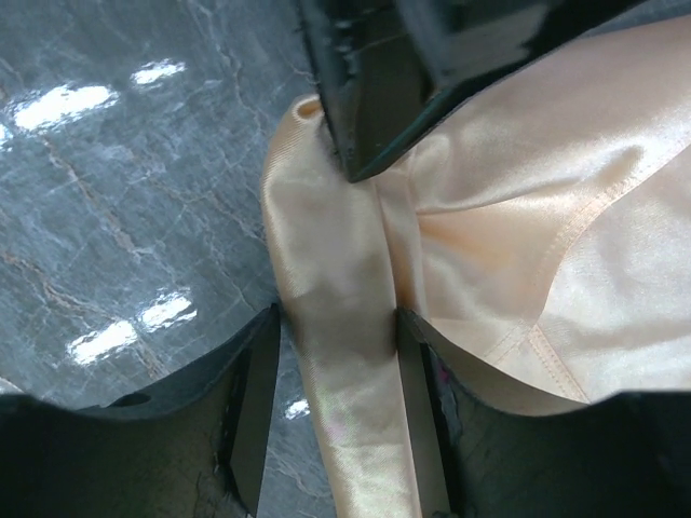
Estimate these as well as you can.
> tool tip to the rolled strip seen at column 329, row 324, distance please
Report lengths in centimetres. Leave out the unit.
0.5
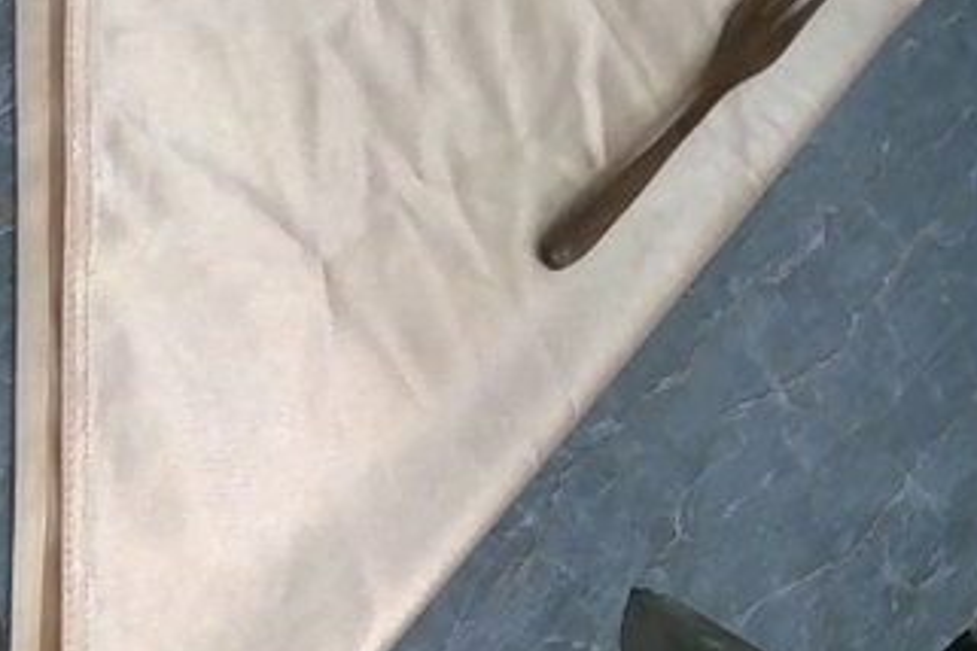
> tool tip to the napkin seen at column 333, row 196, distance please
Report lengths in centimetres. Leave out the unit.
22.0
